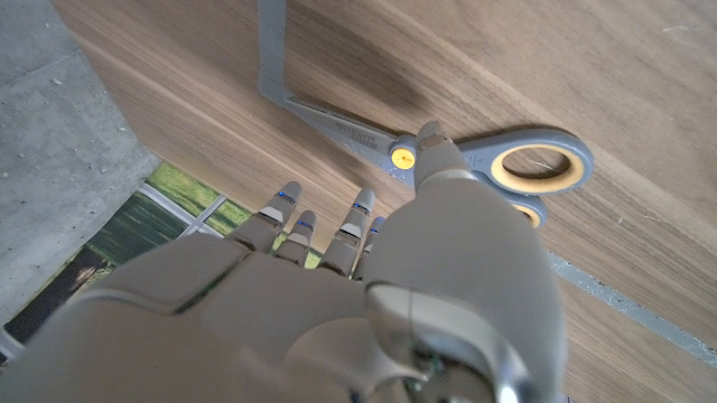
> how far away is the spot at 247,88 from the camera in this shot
Looks like 20.3 centimetres.
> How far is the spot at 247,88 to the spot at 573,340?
Close to 42.9 centimetres.
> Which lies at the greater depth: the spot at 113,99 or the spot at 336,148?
The spot at 113,99.
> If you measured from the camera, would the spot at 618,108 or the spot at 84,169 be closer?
Closer: the spot at 618,108
